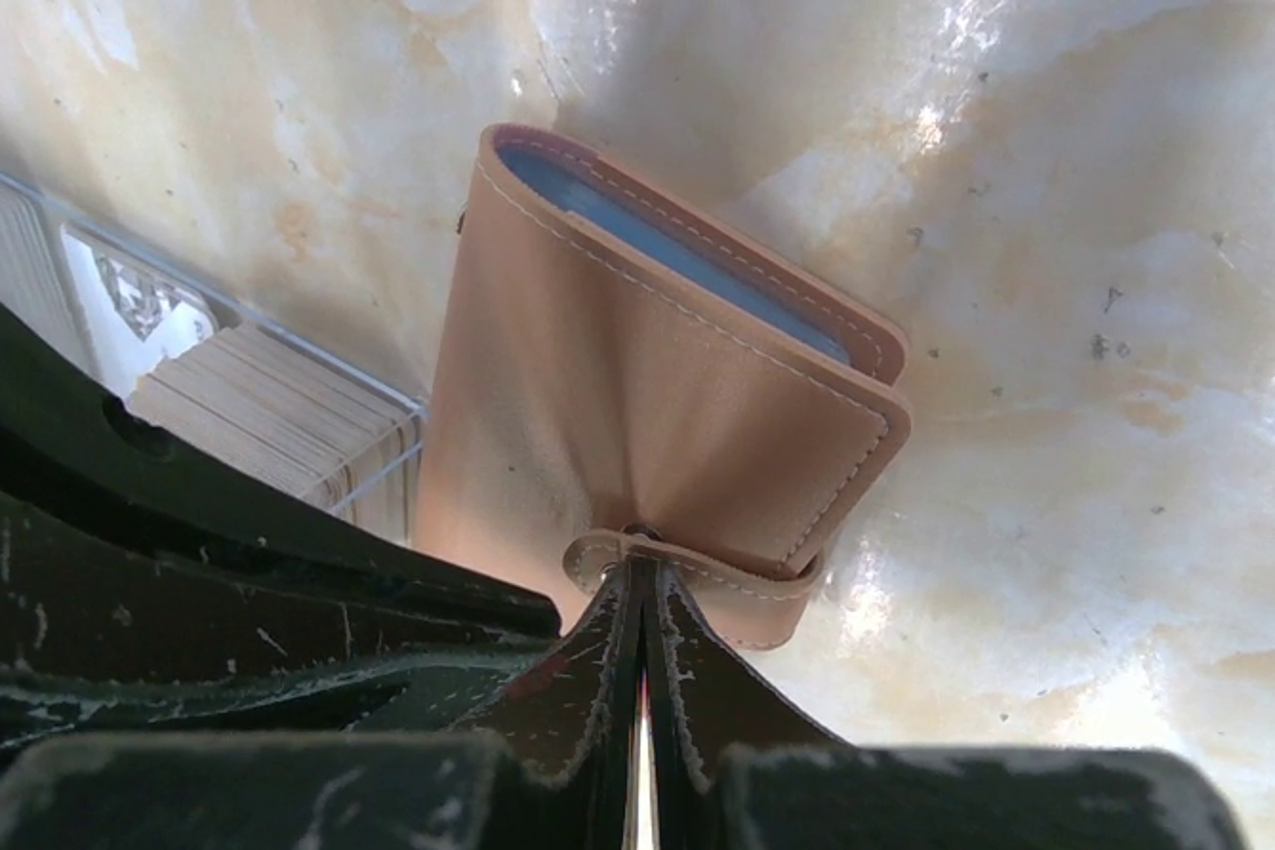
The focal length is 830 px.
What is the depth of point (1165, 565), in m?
0.123
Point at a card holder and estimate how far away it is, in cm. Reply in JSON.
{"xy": [664, 395], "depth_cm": 12.7}
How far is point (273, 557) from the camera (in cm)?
10.1
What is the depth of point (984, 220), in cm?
11.0
